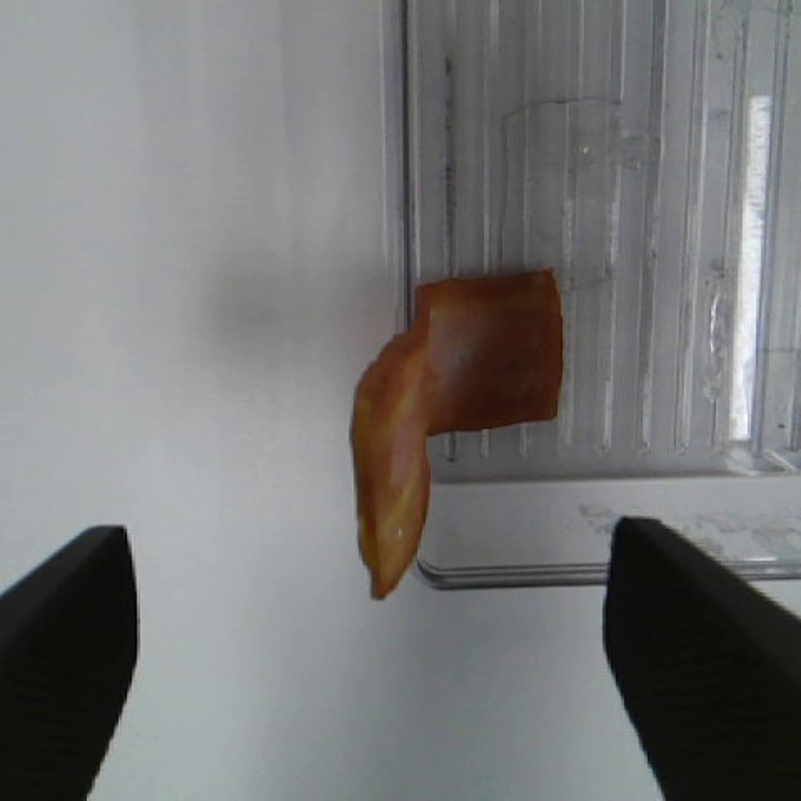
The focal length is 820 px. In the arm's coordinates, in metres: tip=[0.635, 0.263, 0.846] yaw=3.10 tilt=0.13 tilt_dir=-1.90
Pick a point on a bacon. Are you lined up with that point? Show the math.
Bacon: at (446, 392)
Spot straight below the gripper: (361, 517)
Gap right in the picture: about 0.028 m
Gap up in the picture: about -0.001 m
Picture right, in the arm's axes = (cos(yaw), sin(yaw)) = (cos(3.10), sin(3.10)) = (-0.999, 0.042)
Picture up, in the arm's axes = (-sin(yaw), cos(yaw)) = (-0.042, -0.999)
Move = gap right * picture right + gap up * picture up = 0.028 * (-0.999, 0.042) + (-0.001) * (-0.042, -0.999) = (-0.028, 0.002) m
Goal = tip + move = (0.635, 0.263) + (-0.028, 0.002) = (0.607, 0.265) m
Length of the move = sqrt((-0.028)^2 + 0.002^2) = 0.028 m
Lined up (within 0.02 m)? 0.028 >= 0.02, so no
